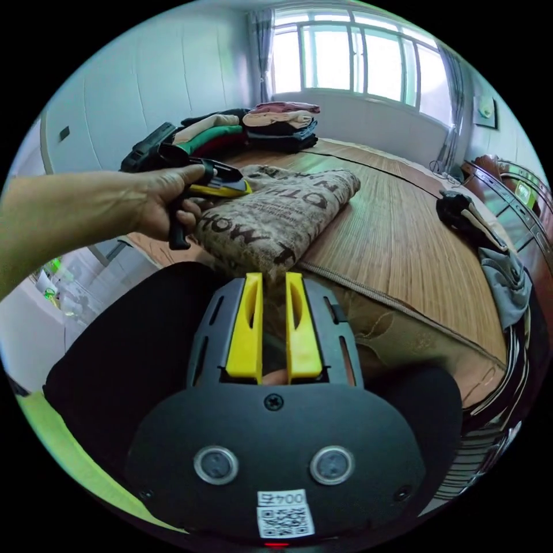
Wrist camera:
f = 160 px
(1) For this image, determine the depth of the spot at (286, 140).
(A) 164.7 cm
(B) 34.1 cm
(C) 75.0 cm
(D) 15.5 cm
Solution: C
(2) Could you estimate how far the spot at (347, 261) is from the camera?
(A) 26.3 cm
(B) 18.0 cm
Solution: A
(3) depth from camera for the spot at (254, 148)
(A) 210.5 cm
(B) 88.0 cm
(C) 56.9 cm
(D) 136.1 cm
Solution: B
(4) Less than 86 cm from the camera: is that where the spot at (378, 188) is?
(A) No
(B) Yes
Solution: B
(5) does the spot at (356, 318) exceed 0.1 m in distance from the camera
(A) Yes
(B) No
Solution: A
